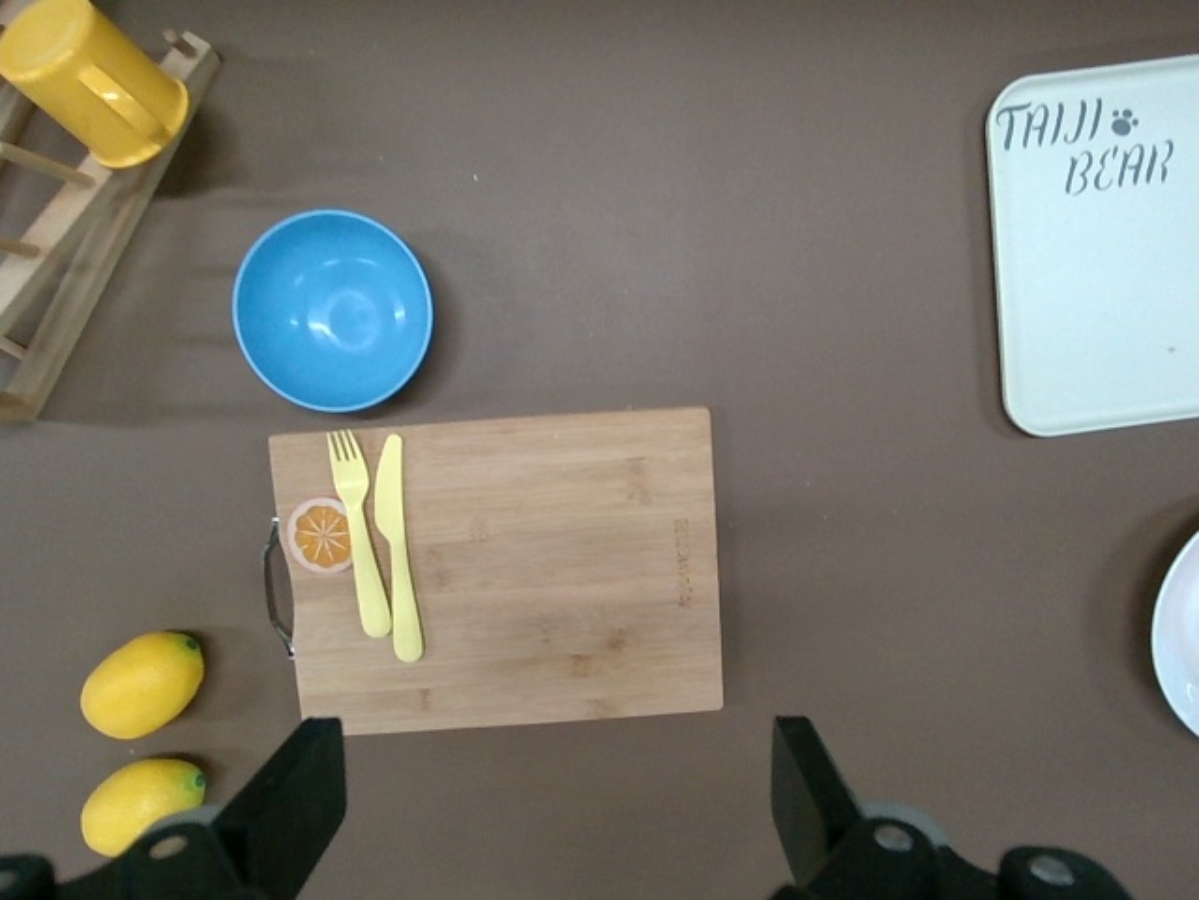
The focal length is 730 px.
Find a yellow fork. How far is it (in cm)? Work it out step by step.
Pixel: (351, 479)
Opposite edges: (342, 430), (380, 636)
Apparent span = √((380 − 342)² + (636 − 430)²) = 209 px
Actual span ≈ 15.8 cm
Depth = focal length × actual span ÷ apparent span = 730 × 15.8 ÷ 209 = 55.2 cm
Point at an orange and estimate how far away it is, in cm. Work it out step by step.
Pixel: (319, 529)
Opposite edges: (318, 497), (318, 572)
Apparent span = 572 − 497 = 75 px
Actual span ≈ 5.7 cm
Depth = focal length × actual span ÷ apparent span = 730 × 5.7 ÷ 75 = 55.5 cm
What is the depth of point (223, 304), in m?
0.539
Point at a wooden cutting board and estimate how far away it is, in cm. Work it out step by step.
Pixel: (564, 529)
Opposite edges: (293, 586), (716, 558)
Apparent span = √((716 − 293)² + (586 − 558)²) = 424 px
Actual span ≈ 32.1 cm
Depth = focal length × actual span ÷ apparent span = 730 × 32.1 ÷ 424 = 55.3 cm
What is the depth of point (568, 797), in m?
0.584
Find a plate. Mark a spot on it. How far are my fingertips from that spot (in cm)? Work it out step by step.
Where the fingertips would meet: at (559, 732), depth ≈ 16.4 cm
Plate: at (1093, 149), depth ≈ 54.1 cm
Ahead = object depth − fingertip depth = 54.1 − 16.4 = 37.7 cm
Right of the fingertips ≈ 37.7 cm
Down from the fingertips ≈ -29.5 cm
Total distance = √(ahead² + right² + down²) = √(37.7² + 37.7² + (-29.5)²) = 60.9 cm
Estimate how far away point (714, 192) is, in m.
0.539
